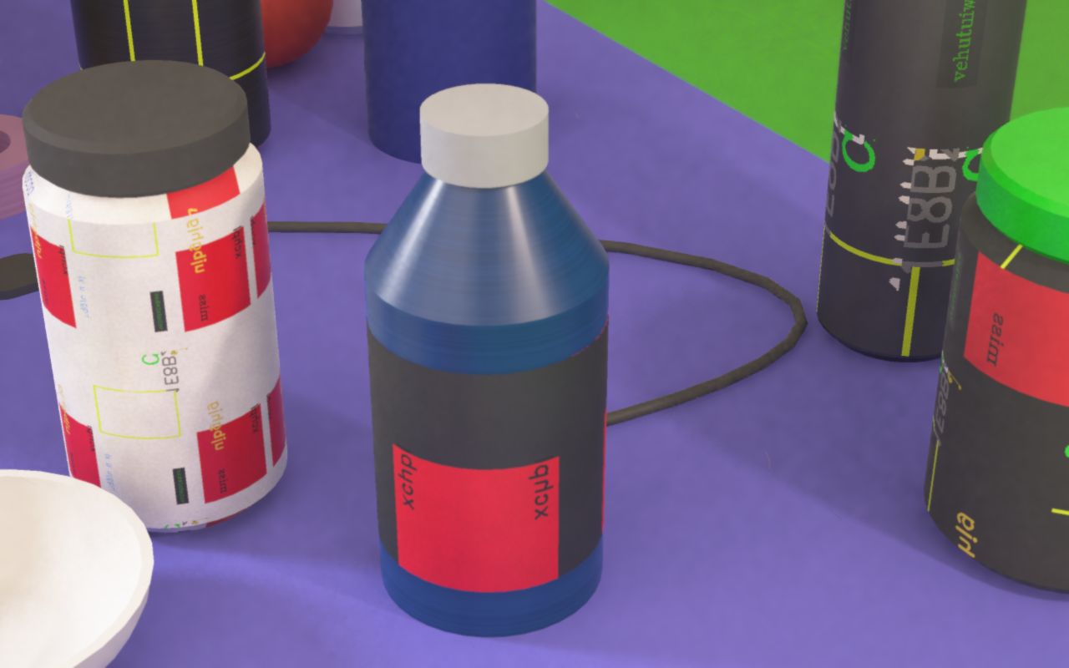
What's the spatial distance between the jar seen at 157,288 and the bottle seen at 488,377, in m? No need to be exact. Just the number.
0.09
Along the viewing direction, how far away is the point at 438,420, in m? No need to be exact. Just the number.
0.43
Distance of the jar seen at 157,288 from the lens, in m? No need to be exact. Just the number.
0.45
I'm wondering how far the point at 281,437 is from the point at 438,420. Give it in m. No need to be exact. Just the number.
0.09
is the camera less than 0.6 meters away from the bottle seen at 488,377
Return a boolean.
true
